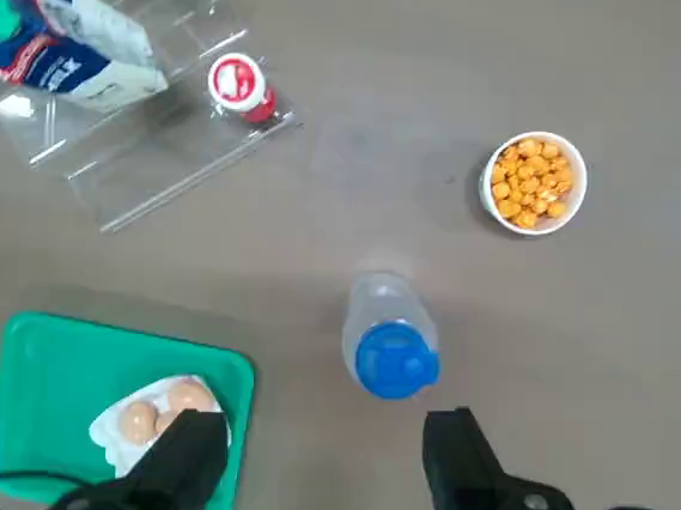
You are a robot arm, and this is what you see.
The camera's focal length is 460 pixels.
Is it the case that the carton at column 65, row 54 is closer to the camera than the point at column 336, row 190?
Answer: Yep.
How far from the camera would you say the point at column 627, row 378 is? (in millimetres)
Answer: Approx. 608 mm.
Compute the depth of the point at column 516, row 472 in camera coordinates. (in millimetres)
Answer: Approx. 632 mm.
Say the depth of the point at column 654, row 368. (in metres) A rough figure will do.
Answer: Approx. 0.61 m.
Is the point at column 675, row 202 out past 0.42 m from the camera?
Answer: Yep.
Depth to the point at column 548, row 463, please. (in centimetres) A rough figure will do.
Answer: Approx. 63 cm.
